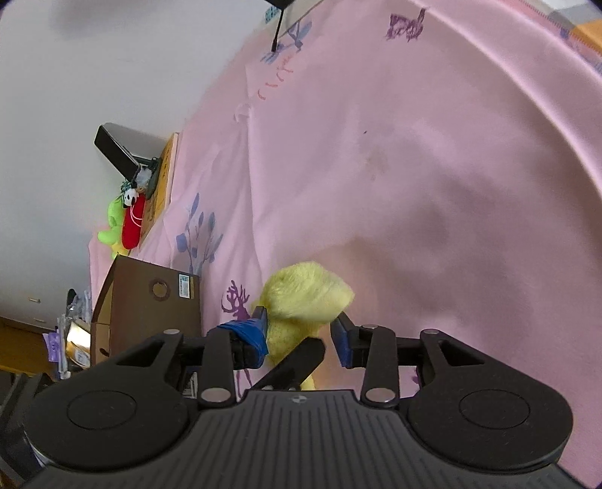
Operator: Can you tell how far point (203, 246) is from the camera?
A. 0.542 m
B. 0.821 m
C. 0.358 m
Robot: C
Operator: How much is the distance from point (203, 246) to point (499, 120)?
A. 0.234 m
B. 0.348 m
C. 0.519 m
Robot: B
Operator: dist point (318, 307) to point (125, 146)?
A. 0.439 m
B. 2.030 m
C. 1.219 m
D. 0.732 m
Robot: D
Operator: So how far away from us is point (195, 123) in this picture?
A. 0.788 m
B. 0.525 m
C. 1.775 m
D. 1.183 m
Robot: B
